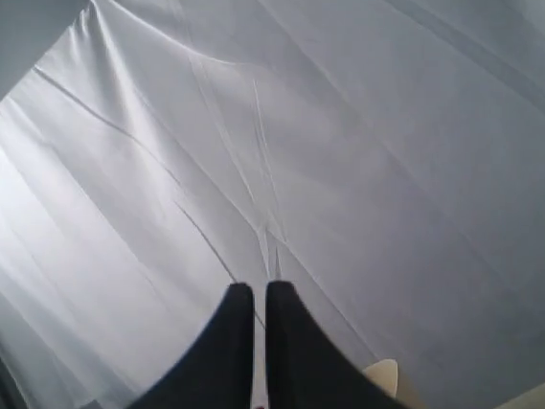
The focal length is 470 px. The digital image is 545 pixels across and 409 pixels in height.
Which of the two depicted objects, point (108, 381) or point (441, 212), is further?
point (108, 381)

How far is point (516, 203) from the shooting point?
0.714 m

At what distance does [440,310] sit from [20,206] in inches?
36.28

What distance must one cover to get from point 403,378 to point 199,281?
466 mm

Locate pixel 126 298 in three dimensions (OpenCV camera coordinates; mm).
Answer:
(-311, 200, 1011)

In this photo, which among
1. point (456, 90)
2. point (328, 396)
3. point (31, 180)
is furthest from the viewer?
point (31, 180)

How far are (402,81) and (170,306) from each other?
619mm

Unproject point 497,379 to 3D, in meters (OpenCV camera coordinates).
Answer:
(0.352, 0.274, 0.766)

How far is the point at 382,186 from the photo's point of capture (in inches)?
30.51

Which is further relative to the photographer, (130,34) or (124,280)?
(124,280)

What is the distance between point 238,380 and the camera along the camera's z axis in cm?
7.6

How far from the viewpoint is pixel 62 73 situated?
3.218ft

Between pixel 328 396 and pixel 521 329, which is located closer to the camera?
pixel 328 396

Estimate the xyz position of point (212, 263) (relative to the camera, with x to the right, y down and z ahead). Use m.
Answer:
(-0.117, 0.115, 0.916)

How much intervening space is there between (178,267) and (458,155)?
0.557 metres

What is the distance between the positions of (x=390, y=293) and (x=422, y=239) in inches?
4.25

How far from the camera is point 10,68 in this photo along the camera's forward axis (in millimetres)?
1033

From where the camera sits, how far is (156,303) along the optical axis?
0.983m

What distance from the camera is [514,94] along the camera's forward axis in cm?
69.0

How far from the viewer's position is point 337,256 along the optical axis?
2.698 ft

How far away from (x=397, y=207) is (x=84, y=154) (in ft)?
2.125

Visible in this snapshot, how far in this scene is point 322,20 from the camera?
76.6 cm

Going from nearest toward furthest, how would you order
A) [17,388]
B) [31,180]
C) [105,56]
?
[105,56]
[31,180]
[17,388]
